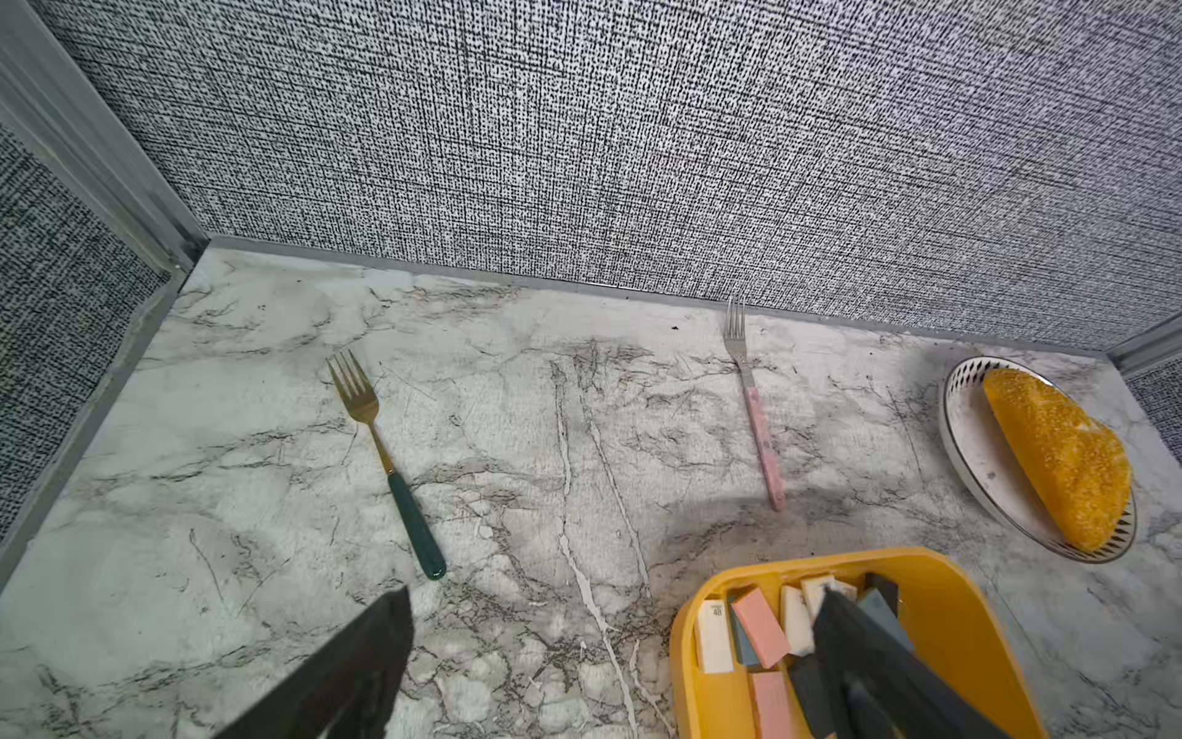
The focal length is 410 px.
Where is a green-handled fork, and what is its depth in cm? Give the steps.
Location: (354, 388)
Endpoints: (339, 355), (443, 574)
Span in pixels = √((443 - 339)² + (574 - 355)²) = 242 px
Real span ≈ 19.7 cm
Distance from the camera = focal length × real span / span in pixels = 410 × 19.7 / 242 = 33.4 cm
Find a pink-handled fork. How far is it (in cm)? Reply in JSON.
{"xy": [736, 314], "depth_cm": 46.0}
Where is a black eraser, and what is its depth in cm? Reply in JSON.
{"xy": [876, 581], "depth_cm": 32.6}
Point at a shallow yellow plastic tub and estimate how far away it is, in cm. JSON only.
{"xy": [945, 617], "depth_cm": 31.6}
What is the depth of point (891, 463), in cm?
41.3
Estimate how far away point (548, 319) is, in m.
0.415
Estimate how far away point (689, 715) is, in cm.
24.0
